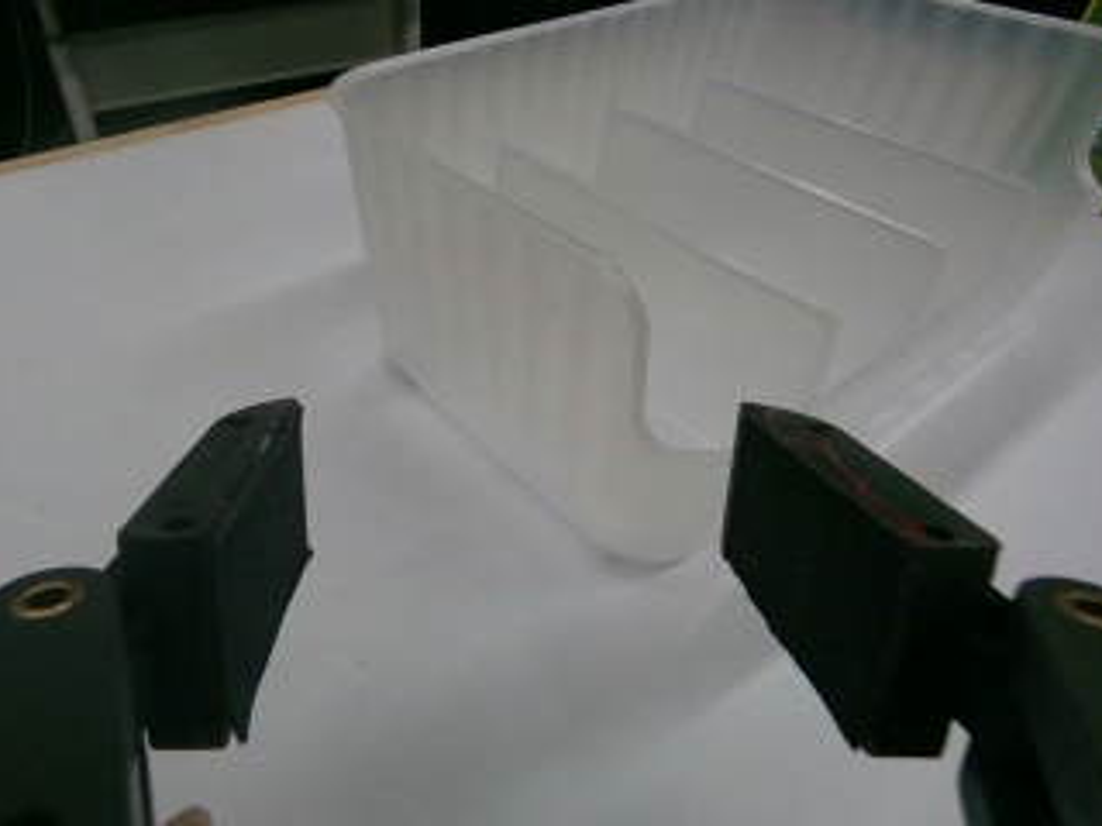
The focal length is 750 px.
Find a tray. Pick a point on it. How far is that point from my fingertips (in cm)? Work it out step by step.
Where the fingertips would meet: at (508, 463), depth ~ 11.4 cm
Tray: at (525, 325), depth ~ 17.2 cm
Forward = object depth - fingertip depth = 17.2 - 11.4 = 5.8 cm
Right of the fingertips ~ 0.9 cm
Down from the fingertips ~ -2.8 cm
Total distance = sqrt(forward**2 + right**2 + down**2) = sqrt(5.8**2 + 0.9**2 + (-2.8)**2) = 6.5 cm
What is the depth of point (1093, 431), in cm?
23.9
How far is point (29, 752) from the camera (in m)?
0.051
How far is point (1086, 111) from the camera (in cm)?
24.9
